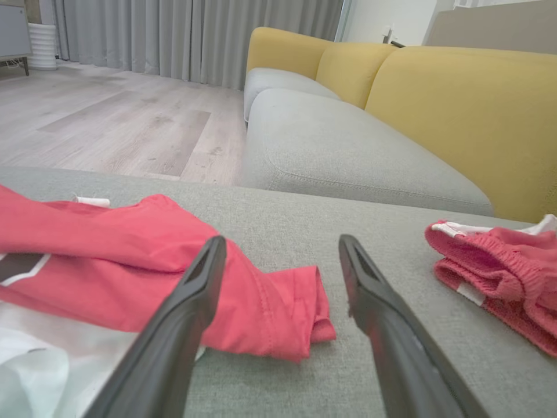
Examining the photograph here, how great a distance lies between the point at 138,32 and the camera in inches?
116.82

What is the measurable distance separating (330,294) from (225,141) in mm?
1554

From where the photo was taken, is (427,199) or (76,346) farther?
(427,199)

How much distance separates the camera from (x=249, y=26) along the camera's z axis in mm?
3075

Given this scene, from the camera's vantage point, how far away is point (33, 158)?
107.3cm

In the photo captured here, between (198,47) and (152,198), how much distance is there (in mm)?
3415

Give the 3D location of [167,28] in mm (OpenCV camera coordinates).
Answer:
(-1145, -1871, 2982)

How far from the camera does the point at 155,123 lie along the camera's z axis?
1.708 m

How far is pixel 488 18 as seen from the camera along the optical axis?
1.201 meters

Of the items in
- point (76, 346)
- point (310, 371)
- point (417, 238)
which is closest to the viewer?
point (76, 346)

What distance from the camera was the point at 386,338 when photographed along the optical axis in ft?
0.228

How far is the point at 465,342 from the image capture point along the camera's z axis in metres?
0.190

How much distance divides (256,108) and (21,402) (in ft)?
3.789

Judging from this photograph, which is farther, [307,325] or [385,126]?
[385,126]

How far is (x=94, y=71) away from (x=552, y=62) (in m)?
3.334

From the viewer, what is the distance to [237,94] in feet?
9.978

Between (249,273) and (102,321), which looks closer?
(102,321)

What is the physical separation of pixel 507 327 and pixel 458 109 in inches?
34.32

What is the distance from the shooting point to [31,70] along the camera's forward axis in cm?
230.7

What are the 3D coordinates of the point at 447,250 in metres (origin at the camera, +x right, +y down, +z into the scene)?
(0.149, 0.037, 0.245)

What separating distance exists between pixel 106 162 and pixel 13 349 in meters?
1.230

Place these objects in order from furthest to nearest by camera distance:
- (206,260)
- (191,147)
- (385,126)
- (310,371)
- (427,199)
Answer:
(191,147), (385,126), (427,199), (310,371), (206,260)

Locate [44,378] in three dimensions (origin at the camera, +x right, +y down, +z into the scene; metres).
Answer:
(-0.095, 0.069, 0.108)
